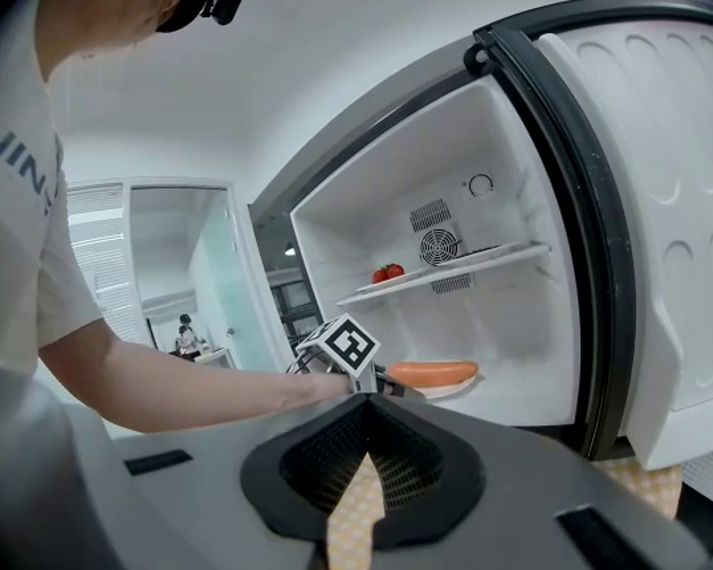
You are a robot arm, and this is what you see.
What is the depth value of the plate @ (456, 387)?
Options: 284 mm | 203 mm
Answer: 284 mm
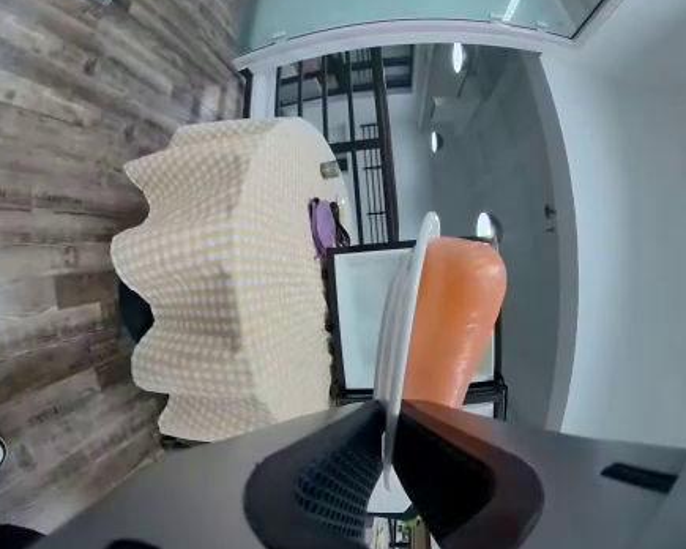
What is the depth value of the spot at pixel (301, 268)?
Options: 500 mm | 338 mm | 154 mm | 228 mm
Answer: 500 mm
